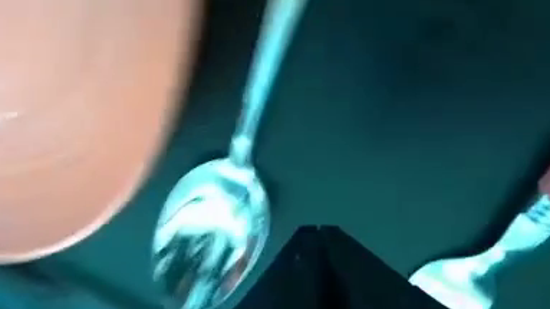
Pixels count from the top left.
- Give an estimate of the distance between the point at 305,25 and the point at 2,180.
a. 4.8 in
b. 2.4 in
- a. 4.8 in
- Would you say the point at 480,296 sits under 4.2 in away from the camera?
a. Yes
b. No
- b. No
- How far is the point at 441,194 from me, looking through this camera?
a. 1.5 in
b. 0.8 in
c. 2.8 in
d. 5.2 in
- d. 5.2 in
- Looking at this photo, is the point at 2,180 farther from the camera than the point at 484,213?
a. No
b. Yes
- b. Yes
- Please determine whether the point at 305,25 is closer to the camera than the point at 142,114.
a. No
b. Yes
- b. Yes
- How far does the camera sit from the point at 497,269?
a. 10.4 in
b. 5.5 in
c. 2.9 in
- b. 5.5 in
